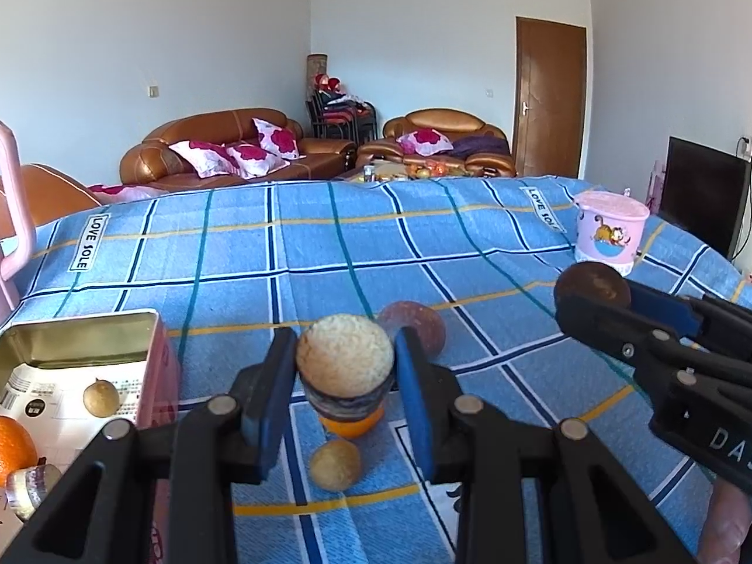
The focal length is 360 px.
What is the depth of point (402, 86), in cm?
400.2
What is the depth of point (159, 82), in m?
2.32
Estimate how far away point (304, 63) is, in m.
4.13
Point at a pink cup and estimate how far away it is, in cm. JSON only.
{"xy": [610, 223], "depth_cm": 32.5}
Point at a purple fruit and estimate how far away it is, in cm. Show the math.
Position in the image: (399, 315)
Endpoints: (385, 307), (445, 341)
Size in the image = sqrt((445 - 385)^2 + (341 - 307)^2) = 69 px
Physical size: about 4.7 cm
Depth = focal length * physical size / size in the image = 360 * 4.7 / 69 = 24.5 cm
